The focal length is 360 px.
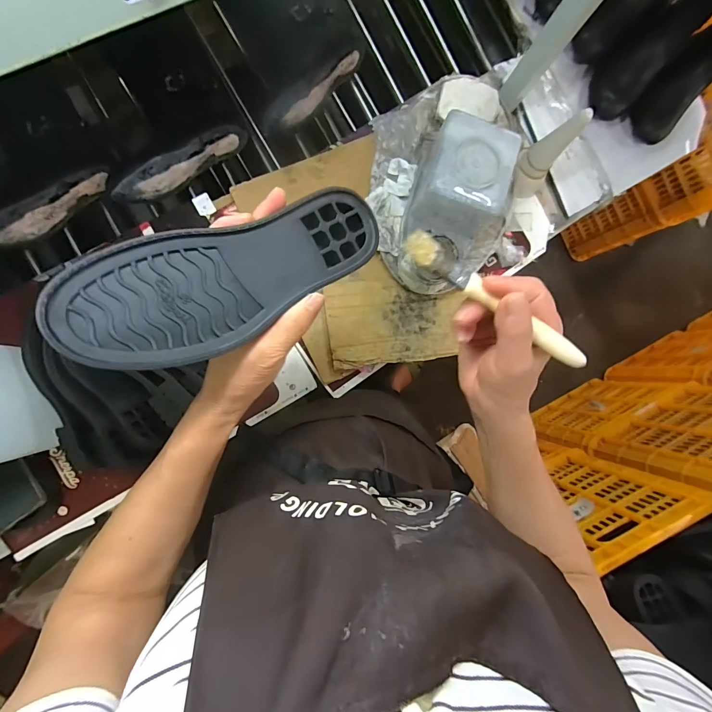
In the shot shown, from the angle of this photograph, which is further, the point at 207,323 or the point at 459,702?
the point at 207,323

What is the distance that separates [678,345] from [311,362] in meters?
1.559

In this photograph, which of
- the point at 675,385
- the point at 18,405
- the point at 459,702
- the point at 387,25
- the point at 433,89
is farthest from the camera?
the point at 675,385

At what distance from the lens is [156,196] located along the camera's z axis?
547 millimetres

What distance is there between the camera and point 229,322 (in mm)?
248

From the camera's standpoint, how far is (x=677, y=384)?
1113 mm

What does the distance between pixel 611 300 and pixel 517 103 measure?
3.544ft

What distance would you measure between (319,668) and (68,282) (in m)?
0.229

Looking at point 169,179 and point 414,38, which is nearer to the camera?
point 169,179

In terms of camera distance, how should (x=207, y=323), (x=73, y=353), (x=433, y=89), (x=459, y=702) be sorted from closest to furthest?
(x=459, y=702)
(x=73, y=353)
(x=207, y=323)
(x=433, y=89)

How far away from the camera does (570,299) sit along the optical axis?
149.1 centimetres

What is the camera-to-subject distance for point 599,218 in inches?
51.01

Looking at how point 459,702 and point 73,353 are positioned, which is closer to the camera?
point 459,702

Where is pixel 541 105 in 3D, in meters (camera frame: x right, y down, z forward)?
(0.316, -0.425, 0.616)

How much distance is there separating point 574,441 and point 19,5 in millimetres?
1305

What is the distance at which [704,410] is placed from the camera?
920 mm

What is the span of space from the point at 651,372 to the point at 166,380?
1.495m

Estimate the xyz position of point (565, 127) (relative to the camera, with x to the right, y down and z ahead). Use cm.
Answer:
(28.8, -31.4, 49.9)

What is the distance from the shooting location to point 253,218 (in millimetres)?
251

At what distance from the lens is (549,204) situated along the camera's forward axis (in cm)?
61.7

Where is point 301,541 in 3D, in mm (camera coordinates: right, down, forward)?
(-33, 114, 223)

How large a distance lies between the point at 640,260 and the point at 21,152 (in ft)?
6.458

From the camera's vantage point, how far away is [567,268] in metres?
1.476
